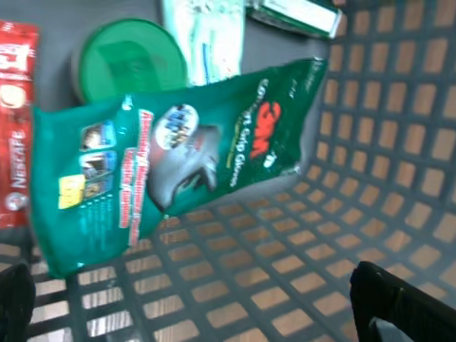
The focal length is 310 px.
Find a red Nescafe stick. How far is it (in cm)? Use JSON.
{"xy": [10, 123], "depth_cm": 22.9}
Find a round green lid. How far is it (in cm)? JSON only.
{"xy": [126, 62], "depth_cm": 18.2}
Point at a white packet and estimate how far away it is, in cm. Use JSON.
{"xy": [208, 38], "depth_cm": 26.2}
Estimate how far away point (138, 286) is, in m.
0.217
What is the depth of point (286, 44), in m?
0.315
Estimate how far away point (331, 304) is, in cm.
20.8
